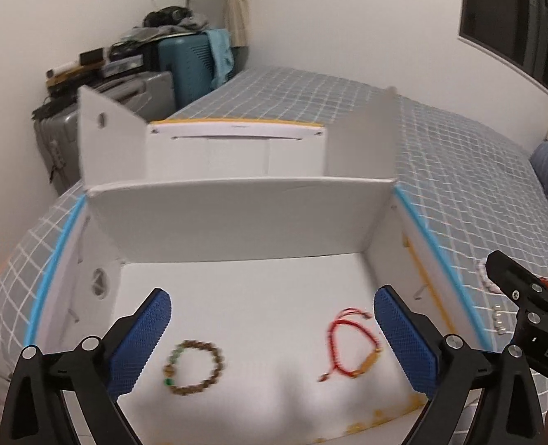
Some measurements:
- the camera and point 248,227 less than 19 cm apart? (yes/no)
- no
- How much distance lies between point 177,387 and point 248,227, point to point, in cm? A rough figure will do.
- roughly 18 cm
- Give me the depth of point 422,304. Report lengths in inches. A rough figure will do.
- roughly 8 in
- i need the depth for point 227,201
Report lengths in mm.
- roughly 243 mm
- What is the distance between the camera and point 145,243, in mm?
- roughly 265 mm
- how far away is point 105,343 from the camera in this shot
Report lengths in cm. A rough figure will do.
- roughly 6 cm
